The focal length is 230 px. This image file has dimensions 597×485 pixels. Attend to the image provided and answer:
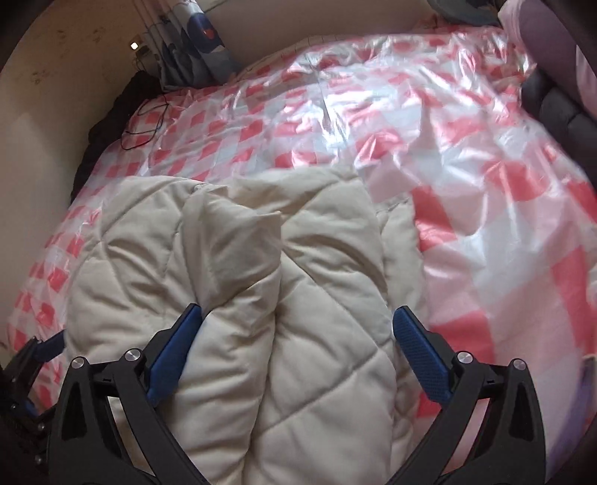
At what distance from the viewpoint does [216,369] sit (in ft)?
0.265

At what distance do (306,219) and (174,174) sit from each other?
0.511m

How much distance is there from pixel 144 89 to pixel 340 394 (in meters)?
1.254

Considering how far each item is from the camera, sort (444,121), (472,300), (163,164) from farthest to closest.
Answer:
(163,164) → (444,121) → (472,300)

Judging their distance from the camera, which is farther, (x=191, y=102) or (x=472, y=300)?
(x=191, y=102)

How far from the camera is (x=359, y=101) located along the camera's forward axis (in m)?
0.334

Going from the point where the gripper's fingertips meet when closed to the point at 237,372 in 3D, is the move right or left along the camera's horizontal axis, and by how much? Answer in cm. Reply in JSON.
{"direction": "left", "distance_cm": 2.6}

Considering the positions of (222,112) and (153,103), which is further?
(153,103)

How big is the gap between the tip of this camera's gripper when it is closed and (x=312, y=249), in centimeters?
3.8

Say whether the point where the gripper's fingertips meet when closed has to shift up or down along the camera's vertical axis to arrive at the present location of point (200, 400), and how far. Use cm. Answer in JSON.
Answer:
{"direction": "down", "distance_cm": 2.4}

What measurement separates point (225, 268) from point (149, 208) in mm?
78

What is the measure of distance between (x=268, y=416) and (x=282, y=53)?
1.002m

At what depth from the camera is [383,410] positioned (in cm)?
7.7

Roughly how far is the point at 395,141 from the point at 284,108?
0.305 m

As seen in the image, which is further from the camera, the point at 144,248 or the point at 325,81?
the point at 325,81

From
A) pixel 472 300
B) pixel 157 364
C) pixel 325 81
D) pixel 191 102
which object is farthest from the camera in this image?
pixel 191 102

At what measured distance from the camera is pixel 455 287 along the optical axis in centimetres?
11.7

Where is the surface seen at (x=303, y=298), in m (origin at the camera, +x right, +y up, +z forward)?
(0.003, -0.024, 0.103)

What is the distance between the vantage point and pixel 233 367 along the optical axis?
8.3 centimetres

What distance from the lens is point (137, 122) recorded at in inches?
26.25

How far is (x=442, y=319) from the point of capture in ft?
0.364

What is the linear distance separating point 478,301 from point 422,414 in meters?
0.072

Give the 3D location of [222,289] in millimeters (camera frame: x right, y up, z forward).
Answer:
(-33, -20, 98)

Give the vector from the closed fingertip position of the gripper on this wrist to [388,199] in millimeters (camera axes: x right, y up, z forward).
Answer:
(76, 75, 53)

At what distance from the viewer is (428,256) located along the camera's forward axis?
13.9 centimetres

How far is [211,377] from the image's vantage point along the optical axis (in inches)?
3.08

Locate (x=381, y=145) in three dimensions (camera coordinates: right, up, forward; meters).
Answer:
(0.096, 0.113, 0.235)
